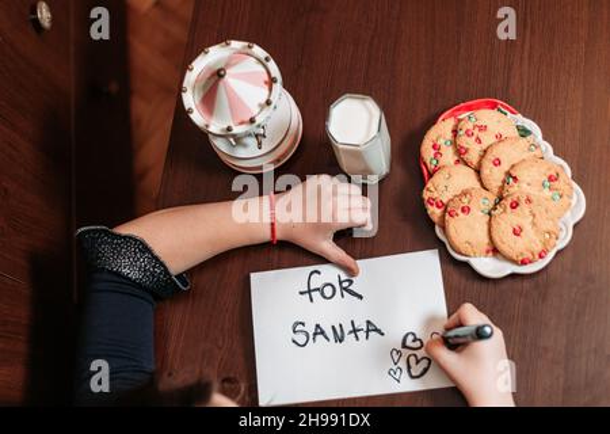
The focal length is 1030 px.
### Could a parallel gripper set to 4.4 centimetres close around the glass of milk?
No.

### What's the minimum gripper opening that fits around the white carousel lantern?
9.0 centimetres.

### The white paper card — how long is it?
19.8 centimetres.

